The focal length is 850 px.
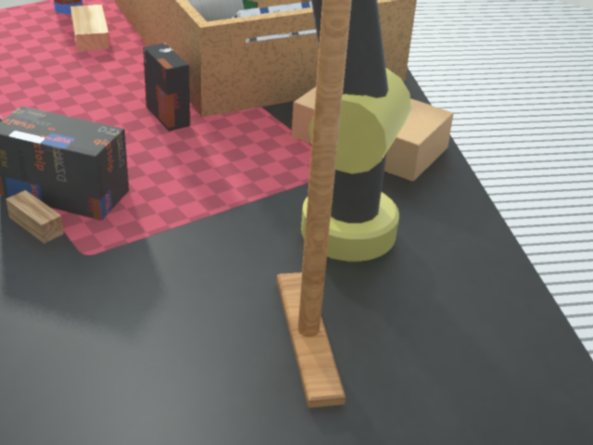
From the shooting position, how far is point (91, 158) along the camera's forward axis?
836 millimetres

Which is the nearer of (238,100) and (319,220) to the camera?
(319,220)

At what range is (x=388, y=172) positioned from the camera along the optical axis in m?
0.986

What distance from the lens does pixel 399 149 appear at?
0.961 m

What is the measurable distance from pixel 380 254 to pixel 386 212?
0.043 metres

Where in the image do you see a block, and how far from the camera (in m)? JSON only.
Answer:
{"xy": [90, 28], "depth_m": 1.213}

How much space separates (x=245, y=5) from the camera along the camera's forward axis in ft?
4.111

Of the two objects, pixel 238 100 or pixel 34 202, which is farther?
pixel 238 100

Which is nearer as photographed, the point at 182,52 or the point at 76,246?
the point at 76,246

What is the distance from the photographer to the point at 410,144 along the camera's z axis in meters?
0.950

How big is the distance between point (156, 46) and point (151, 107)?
76 millimetres

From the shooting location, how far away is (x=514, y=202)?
7.488 feet

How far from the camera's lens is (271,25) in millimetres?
1040

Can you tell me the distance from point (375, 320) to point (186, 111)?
0.397m

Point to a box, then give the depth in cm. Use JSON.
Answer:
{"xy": [167, 86], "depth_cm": 99.9}

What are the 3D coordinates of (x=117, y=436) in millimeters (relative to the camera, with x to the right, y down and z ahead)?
(-139, 165, 654)

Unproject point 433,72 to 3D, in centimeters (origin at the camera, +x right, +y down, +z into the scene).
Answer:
(46.4, -50.9, 290.3)

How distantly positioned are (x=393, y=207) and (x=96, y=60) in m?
0.537

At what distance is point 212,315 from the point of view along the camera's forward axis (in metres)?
0.772
